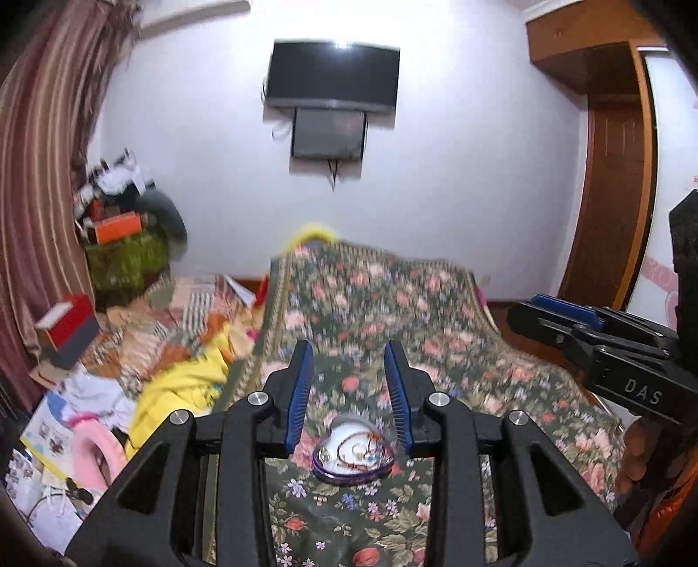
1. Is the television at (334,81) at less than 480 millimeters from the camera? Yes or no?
No.
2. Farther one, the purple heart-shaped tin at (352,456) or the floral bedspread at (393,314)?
floral bedspread
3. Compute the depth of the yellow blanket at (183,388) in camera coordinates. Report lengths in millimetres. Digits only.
381
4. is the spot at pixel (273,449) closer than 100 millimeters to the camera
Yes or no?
Yes.
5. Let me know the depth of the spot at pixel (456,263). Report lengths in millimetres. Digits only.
1707
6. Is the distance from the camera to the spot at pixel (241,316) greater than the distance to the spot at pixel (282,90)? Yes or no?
No.
